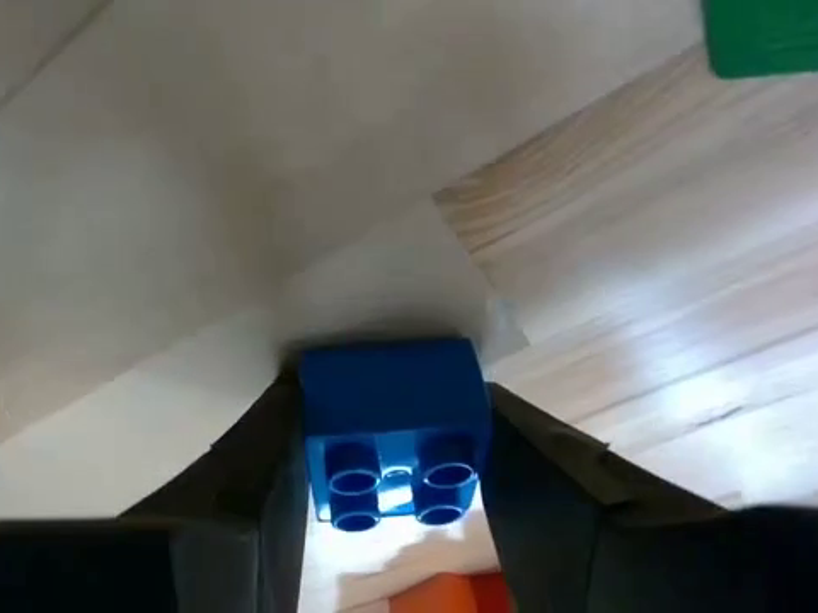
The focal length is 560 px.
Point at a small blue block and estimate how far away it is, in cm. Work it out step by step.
Location: (397, 402)
Endpoints: (306, 441), (489, 426)
Span in pixels = √((489 - 306)² + (441 - 426)²) = 184 px
Physical span ≈ 3.0 cm
Depth = focal length × physical span / span in pixels = 560 × 3.0 / 184 = 9.1 cm
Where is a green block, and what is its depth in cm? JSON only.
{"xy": [772, 36], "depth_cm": 6.4}
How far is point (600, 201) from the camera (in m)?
0.085
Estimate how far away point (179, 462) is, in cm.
12.5
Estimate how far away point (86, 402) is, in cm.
10.7
